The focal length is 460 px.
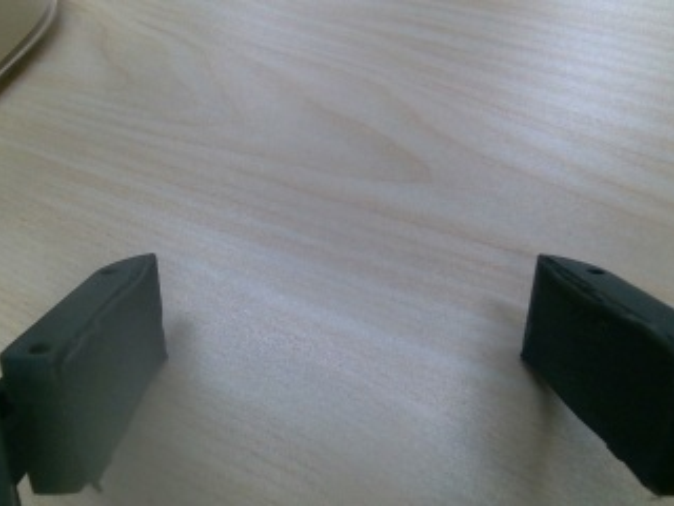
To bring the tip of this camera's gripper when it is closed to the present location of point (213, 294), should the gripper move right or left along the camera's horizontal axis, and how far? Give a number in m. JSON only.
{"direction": "left", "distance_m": 0.030}

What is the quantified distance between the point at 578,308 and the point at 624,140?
3.37 inches

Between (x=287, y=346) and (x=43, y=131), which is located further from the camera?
(x=43, y=131)

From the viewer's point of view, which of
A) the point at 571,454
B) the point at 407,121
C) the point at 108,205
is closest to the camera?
the point at 571,454

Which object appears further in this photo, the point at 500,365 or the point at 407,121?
the point at 407,121

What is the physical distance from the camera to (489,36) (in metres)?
0.158

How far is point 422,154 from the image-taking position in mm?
132

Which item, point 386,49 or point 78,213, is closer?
point 78,213

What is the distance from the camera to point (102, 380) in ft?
0.215

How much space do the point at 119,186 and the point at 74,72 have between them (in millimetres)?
51

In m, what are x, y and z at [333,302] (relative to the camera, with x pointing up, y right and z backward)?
(-0.012, -0.001, -0.108)

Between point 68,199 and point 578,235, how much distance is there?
13.4 centimetres

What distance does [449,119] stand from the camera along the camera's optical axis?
0.139 metres

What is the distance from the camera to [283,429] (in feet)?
0.308

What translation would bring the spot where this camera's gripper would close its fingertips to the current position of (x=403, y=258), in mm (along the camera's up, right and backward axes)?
(5, 16, -3)

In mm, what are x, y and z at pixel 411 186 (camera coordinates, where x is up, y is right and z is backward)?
(18, 20, -126)

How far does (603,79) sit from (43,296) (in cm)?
17.4

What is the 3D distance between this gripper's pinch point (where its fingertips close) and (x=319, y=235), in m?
0.013

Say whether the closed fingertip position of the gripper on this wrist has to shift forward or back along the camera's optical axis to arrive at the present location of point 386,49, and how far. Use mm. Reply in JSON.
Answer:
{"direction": "forward", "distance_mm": 40}

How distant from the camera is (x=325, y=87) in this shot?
142mm

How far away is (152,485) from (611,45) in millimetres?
187

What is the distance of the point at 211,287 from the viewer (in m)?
0.108

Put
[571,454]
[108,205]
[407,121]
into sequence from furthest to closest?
[407,121], [108,205], [571,454]

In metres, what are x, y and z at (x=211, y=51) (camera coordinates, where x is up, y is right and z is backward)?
(0.066, -0.041, -0.148)

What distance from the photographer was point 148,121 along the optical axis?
0.132 meters

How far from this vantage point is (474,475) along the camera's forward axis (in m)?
0.093

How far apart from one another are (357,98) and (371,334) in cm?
7.5
